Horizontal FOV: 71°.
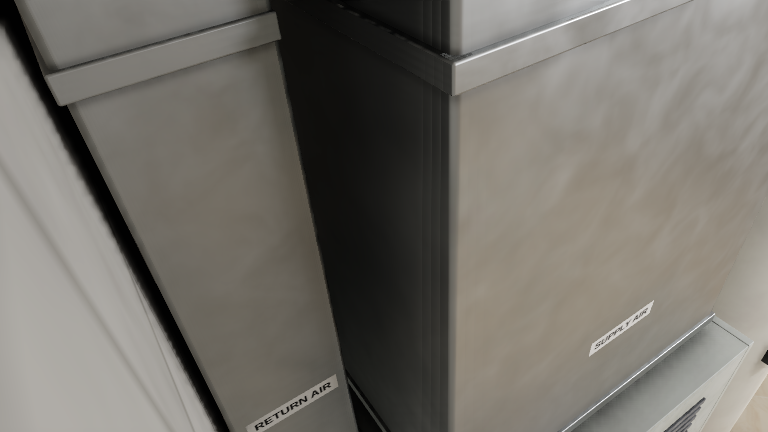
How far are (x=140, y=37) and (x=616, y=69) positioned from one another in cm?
30.7

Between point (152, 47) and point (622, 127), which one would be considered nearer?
point (152, 47)

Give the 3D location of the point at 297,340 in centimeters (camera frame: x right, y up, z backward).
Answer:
(-8.8, -12.6, -55.0)

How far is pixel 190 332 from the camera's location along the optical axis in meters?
0.466

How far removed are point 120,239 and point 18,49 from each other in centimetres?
16.7

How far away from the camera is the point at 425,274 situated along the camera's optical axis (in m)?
0.428

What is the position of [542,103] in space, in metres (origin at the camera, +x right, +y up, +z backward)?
(0.100, 0.071, -0.343)

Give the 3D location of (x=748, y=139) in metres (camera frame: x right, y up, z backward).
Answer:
(0.380, 0.080, -0.566)

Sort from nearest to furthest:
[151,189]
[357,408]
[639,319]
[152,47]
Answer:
1. [152,47]
2. [151,189]
3. [639,319]
4. [357,408]

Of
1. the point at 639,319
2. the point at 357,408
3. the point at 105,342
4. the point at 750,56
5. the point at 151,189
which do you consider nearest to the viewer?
the point at 105,342

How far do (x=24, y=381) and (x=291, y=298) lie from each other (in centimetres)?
45.5

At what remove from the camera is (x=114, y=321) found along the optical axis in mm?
168

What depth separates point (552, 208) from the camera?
41.7 cm

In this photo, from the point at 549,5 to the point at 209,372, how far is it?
41.7cm

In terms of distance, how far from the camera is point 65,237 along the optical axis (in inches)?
5.90

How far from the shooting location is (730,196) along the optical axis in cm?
62.5

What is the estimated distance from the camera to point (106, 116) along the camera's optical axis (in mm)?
337

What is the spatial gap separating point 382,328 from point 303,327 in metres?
0.088

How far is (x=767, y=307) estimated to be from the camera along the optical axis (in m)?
1.178

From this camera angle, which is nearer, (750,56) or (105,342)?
(105,342)

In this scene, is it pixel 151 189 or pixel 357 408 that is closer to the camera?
pixel 151 189

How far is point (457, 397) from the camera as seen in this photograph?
49.7cm

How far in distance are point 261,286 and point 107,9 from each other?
256mm
